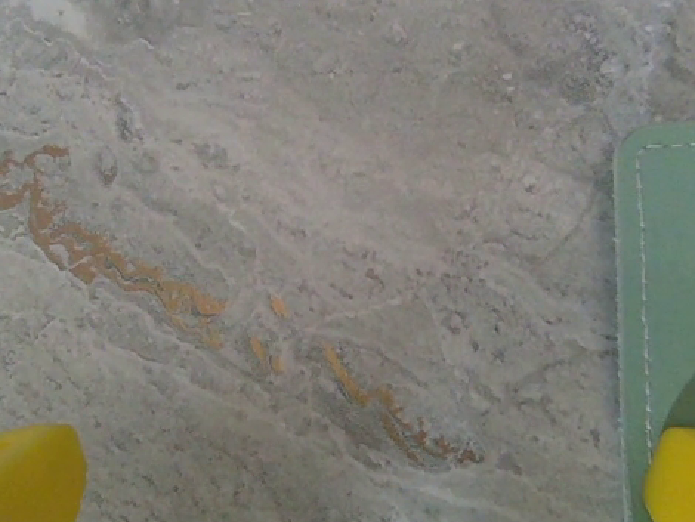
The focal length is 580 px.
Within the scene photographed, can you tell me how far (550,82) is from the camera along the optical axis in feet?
0.331

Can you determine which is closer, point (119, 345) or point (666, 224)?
point (666, 224)

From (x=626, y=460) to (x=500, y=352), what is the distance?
1.04 inches

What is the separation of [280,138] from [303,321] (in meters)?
0.036

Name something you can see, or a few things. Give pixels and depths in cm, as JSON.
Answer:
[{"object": "card holder", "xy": [675, 312], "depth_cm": 9.4}]

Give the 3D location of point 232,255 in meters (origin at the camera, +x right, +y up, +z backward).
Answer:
(-0.022, 0.001, -0.114)

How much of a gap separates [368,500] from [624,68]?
89 mm

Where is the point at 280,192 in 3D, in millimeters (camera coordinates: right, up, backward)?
(-13, 13, -112)

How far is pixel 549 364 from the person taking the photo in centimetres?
9.9

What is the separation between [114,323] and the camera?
119 millimetres

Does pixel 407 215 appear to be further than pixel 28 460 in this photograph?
Yes

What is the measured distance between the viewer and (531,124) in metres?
0.101

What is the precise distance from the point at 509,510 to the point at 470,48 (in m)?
0.082

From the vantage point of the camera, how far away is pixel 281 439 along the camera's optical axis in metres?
0.110

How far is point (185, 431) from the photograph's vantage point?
114mm

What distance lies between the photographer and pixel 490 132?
0.103 metres

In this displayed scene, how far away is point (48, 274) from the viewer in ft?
0.405
